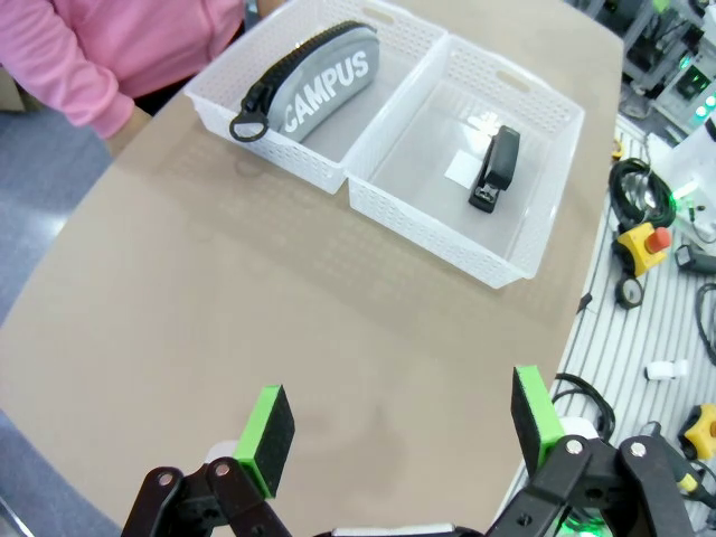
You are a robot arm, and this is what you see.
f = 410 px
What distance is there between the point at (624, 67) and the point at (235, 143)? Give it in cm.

260

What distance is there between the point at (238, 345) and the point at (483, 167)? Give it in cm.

35

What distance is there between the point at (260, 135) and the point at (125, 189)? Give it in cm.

20

